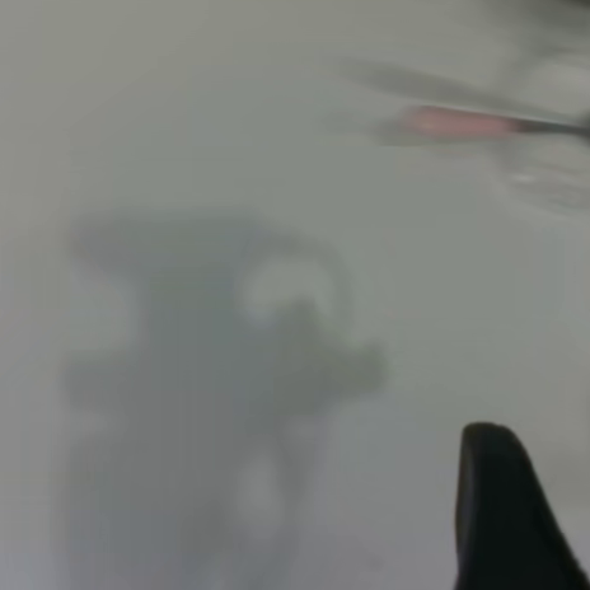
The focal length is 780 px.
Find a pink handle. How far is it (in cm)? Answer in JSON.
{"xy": [434, 122], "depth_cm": 41.9}
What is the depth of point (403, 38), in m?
0.417
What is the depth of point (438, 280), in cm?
42.0
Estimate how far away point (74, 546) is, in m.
0.403
